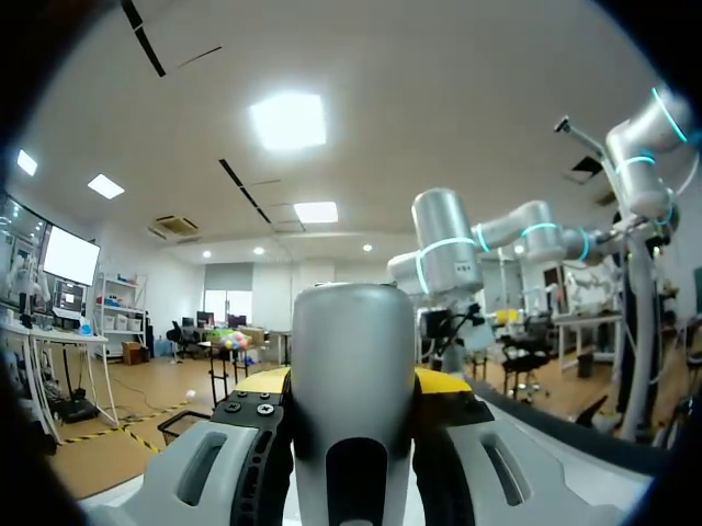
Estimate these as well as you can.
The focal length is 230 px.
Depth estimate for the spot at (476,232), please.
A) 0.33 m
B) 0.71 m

B) 0.71 m

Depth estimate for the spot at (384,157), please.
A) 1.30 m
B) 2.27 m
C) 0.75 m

B) 2.27 m

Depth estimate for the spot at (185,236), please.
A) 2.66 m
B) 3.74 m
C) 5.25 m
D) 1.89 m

B) 3.74 m

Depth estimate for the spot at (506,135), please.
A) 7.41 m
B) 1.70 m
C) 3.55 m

B) 1.70 m

